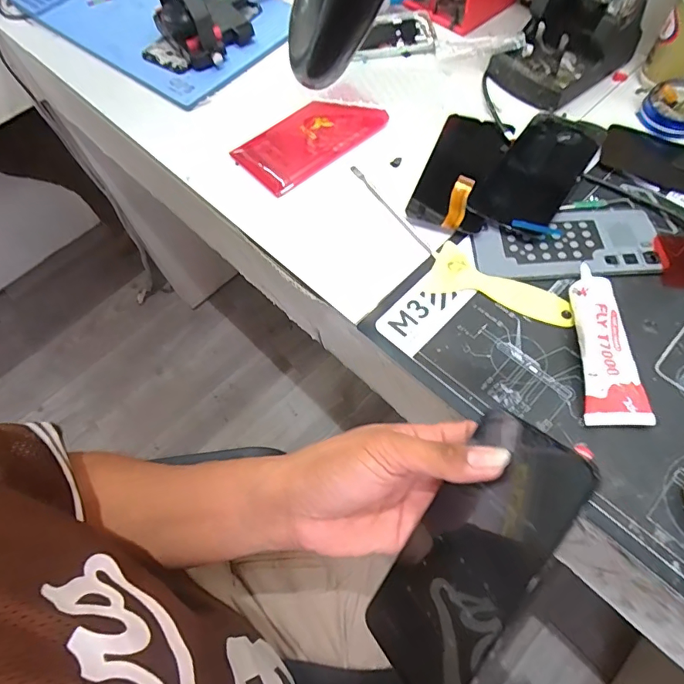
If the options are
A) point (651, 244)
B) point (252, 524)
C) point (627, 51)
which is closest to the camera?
point (252, 524)

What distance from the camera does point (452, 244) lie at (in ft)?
1.333

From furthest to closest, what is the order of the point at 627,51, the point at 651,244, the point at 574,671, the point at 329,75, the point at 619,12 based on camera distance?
the point at 574,671
the point at 627,51
the point at 619,12
the point at 651,244
the point at 329,75

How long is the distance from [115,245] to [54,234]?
178 millimetres

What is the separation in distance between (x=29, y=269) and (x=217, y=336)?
57.5 cm

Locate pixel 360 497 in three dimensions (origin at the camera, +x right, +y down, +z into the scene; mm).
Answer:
(10, 89, 258)

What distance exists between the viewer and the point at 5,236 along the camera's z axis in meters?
1.223

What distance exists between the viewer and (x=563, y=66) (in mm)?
493

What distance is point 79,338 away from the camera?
125.0 centimetres

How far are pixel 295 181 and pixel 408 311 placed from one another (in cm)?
18.2

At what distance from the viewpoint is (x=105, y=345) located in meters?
1.253

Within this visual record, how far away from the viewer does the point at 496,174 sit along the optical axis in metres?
0.429

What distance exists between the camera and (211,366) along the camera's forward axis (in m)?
1.234

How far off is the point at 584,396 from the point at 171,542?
309 millimetres

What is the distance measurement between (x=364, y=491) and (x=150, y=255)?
1066mm

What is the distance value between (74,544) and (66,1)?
0.653m

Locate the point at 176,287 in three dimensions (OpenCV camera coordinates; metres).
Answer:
(-0.470, -0.155, 1.281)

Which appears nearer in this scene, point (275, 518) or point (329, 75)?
point (329, 75)

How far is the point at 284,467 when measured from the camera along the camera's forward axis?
279 mm

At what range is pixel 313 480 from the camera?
263 millimetres

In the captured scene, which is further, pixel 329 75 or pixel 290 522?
pixel 290 522

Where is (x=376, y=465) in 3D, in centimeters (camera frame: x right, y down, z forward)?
(2.0, 7.0, 25.6)
